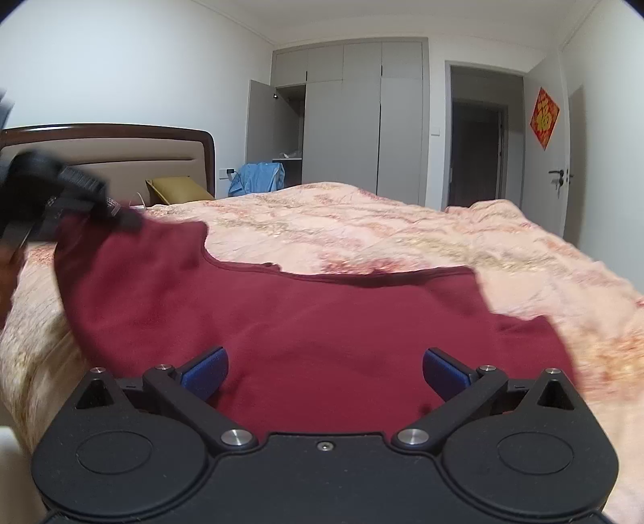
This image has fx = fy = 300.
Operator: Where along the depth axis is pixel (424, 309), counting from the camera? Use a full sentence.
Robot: The image puts pixel (424, 309) at a depth of 263 millimeters.
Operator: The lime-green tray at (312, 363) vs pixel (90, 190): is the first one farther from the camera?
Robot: No lime-green tray in view, so I can't say.
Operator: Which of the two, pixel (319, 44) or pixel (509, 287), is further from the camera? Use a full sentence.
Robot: Between pixel (319, 44) and pixel (509, 287), the object deeper in the scene is pixel (319, 44).
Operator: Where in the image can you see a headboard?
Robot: (121, 149)
